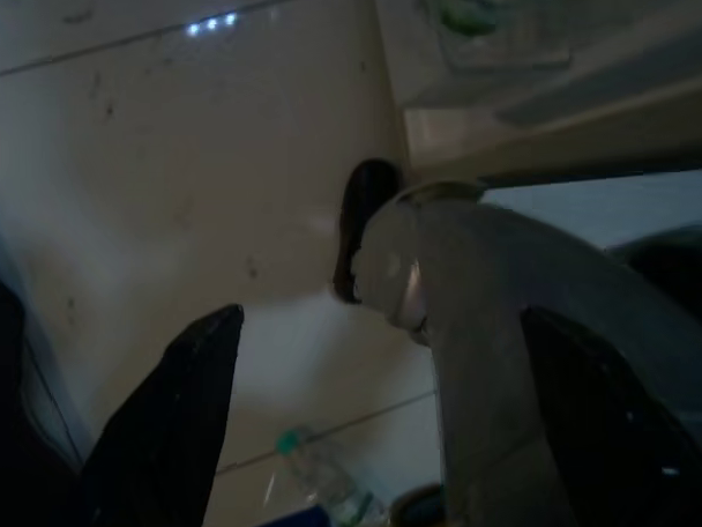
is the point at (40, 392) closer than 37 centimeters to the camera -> Nope
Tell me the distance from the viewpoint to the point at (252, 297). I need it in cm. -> The depth is 62.0 centimeters.
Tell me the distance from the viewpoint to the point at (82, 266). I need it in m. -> I'd estimate 0.577 meters.
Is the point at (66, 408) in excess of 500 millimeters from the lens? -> Yep
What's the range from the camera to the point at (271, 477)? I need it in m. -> The depth is 0.661 meters.
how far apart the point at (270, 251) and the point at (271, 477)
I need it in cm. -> About 32.8 centimeters apart.
